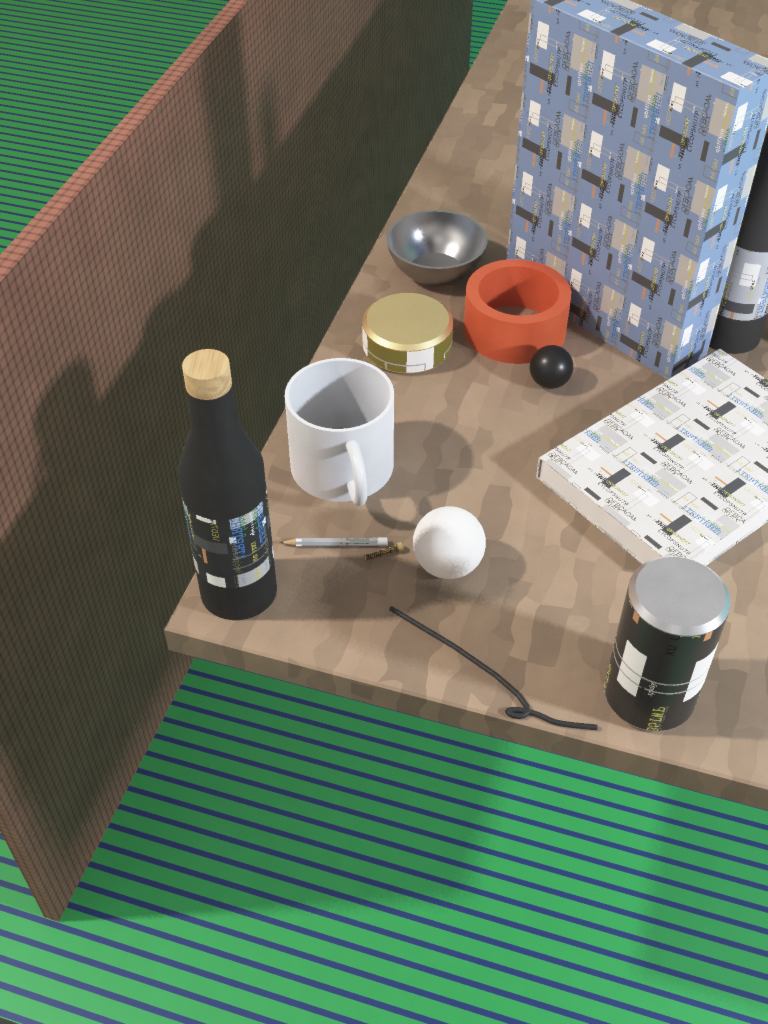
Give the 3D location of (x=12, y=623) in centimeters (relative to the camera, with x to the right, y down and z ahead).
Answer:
(-36.9, 11.1, 116.3)

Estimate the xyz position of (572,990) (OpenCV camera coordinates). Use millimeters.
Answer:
(224, 568, 1390)

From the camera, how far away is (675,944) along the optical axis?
142.7 cm

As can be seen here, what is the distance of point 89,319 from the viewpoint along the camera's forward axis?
46.27 inches

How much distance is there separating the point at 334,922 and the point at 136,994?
248 millimetres

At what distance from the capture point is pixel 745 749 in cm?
82.3

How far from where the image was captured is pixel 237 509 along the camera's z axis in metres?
0.81

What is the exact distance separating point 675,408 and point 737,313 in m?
0.13

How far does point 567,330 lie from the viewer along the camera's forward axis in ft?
3.72

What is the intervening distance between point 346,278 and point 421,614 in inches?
48.58

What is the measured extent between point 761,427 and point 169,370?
704 millimetres

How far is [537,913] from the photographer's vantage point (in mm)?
1453

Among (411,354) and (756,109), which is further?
(411,354)

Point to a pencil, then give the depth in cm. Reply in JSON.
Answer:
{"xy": [337, 542], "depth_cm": 94.4}

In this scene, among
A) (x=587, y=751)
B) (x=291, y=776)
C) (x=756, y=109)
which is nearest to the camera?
(x=587, y=751)

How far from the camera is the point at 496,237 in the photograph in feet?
4.07

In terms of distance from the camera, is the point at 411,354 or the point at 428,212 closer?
the point at 411,354

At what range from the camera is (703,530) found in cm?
92.8

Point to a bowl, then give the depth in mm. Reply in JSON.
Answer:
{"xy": [436, 246], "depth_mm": 1213}
